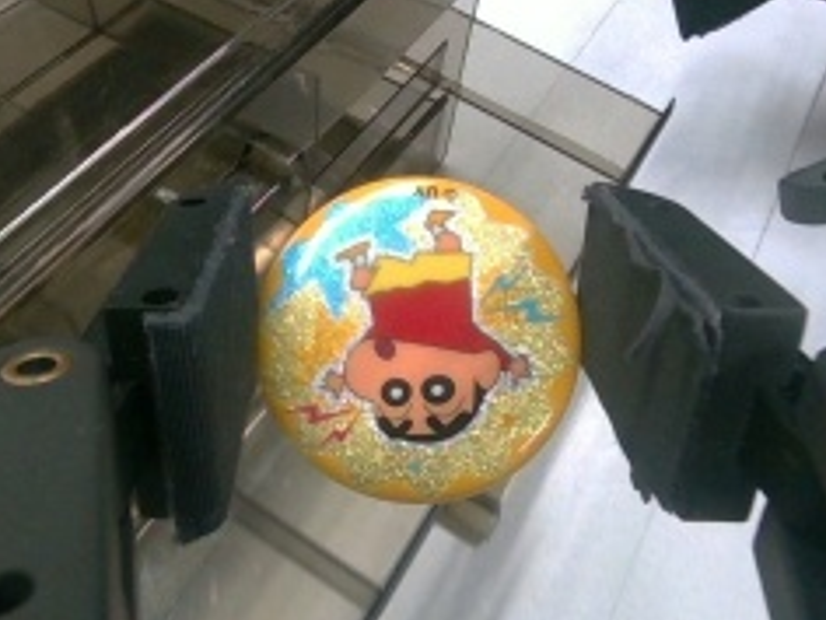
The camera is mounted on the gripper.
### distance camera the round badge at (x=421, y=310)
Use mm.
approx. 94 millimeters

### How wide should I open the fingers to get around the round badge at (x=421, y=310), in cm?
approx. 4.0 centimeters

